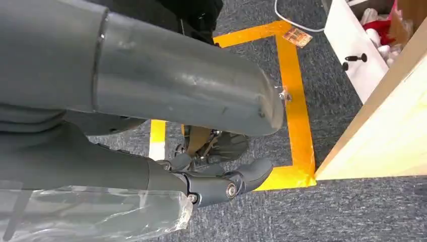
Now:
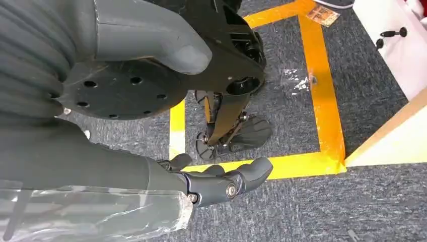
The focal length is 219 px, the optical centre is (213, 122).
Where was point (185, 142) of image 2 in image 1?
[164, 154]
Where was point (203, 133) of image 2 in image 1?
[181, 145]
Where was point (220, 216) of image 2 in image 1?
[196, 227]
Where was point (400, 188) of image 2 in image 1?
[363, 201]
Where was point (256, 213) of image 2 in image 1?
[231, 225]
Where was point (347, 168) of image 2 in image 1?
[316, 181]
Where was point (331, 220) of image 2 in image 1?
[301, 232]
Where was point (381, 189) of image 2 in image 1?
[346, 202]
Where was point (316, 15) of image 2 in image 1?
[291, 36]
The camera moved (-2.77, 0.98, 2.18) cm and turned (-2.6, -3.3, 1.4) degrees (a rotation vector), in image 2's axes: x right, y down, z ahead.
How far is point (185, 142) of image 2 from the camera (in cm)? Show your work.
Match in image 1: (164, 154)
Lens distortion: small
Without the rotation = (164, 154) rotated by (2.6, 3.3, -1.4) degrees = (178, 145)
Parallax in x = 178 - 185 = -7 px, too small to triangulate
Estimated depth ≈ 78.4 cm
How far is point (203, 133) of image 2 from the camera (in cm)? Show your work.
Match in image 1: (181, 145)
Lens distortion: small
Without the rotation = (181, 145) rotated by (2.6, 3.3, -1.4) degrees = (194, 135)
Parallax in x = 194 - 203 = -9 px, too small to triangulate
Estimated depth ≈ 75.2 cm
